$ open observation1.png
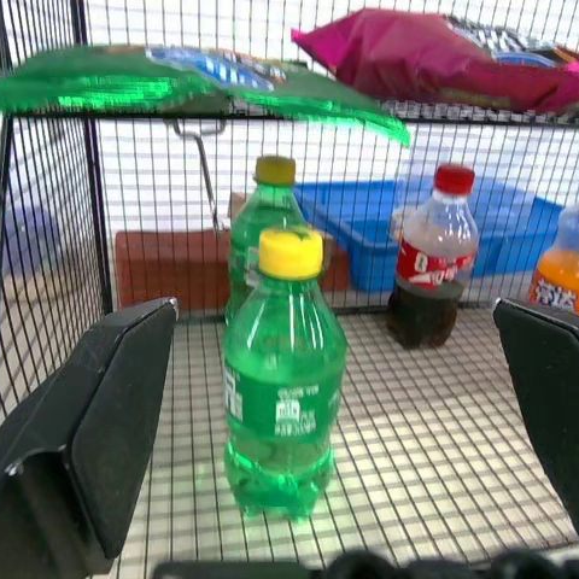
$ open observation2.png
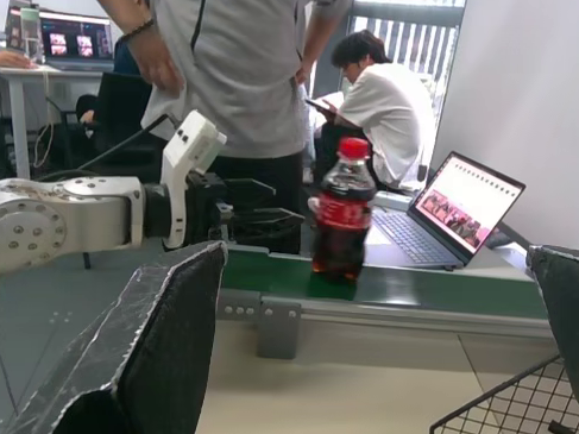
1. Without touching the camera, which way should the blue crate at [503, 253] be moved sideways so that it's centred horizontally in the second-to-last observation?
left
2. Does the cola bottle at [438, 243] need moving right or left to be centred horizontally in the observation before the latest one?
left
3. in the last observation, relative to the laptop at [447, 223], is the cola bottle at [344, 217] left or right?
left
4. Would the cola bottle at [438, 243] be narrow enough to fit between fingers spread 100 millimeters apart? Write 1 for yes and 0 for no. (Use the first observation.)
1
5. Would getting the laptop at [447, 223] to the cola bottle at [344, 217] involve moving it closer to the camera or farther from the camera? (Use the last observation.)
closer
